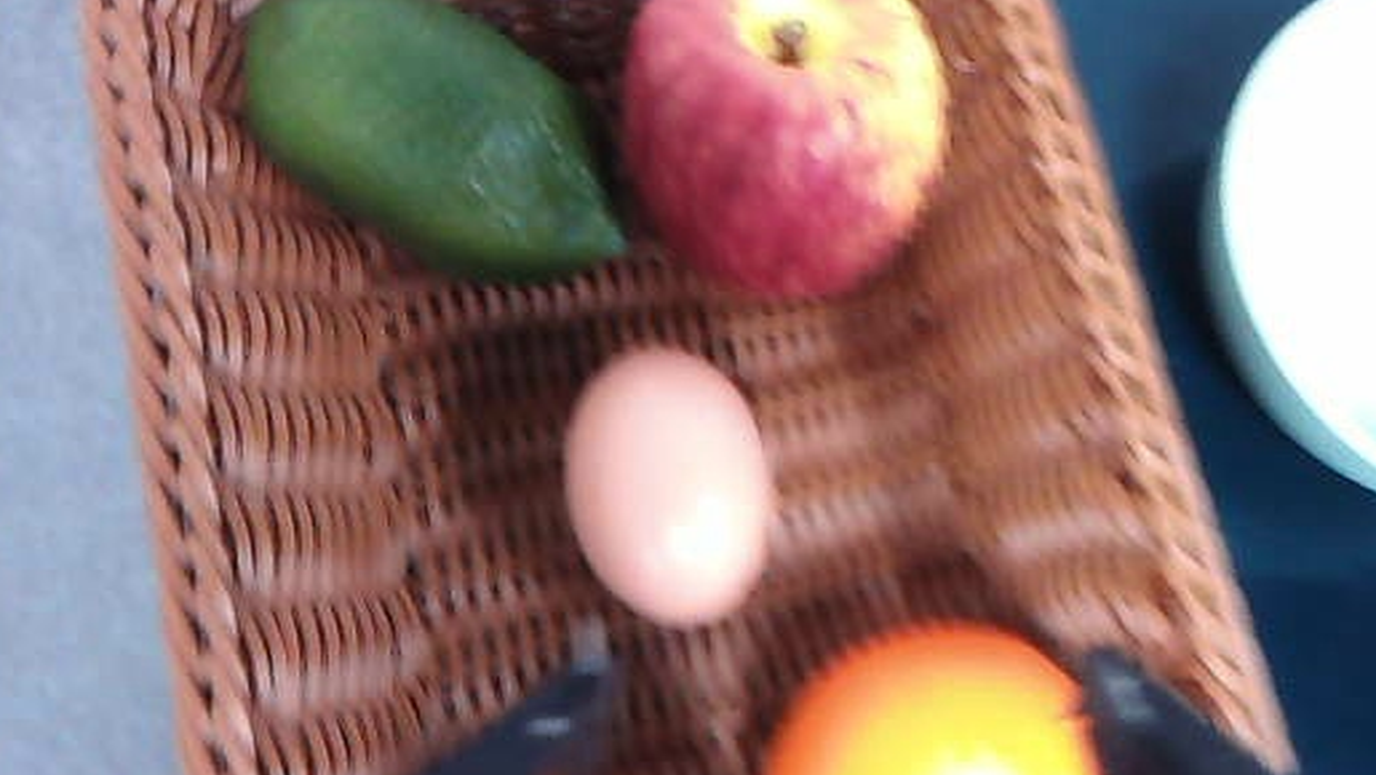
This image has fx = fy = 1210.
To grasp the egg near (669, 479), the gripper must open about 4 centimeters.
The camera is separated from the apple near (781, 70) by 24 centimeters.
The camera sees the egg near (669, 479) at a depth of 25 centimeters.
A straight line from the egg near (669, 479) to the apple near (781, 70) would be 9 centimeters long.
